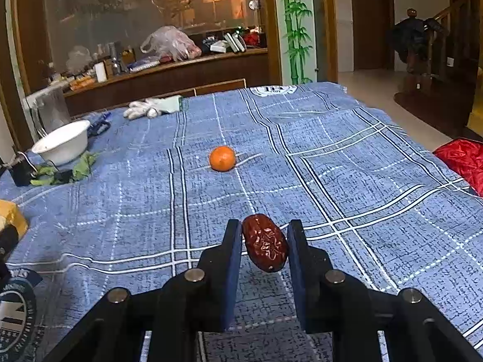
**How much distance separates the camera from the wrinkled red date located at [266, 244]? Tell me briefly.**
0.114 meters, roughly.

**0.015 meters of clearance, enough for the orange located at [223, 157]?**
No

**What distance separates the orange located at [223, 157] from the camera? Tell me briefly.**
Approximately 0.332 meters.

